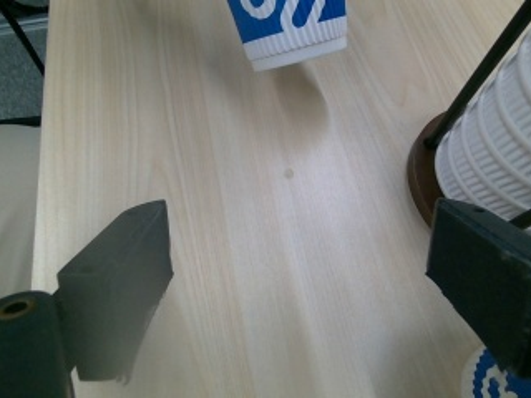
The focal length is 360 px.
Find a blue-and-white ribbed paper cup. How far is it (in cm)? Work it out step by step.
Location: (287, 29)
Edges: (239, 35), (345, 35)
Apparent size = 345 − 239 = 106 px
Real size ≈ 5.7 cm
Depth = focal length × real size / apparent size = 360 × 5.7 / 106 = 19.4 cm
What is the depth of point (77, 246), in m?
0.200
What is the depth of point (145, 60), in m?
0.258
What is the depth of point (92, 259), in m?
0.070
